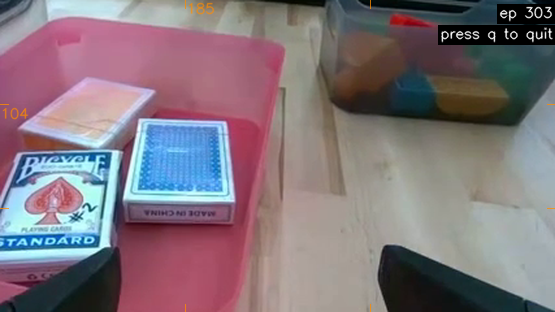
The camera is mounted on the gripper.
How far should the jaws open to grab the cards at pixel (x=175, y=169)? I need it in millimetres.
Approx. 65 mm.
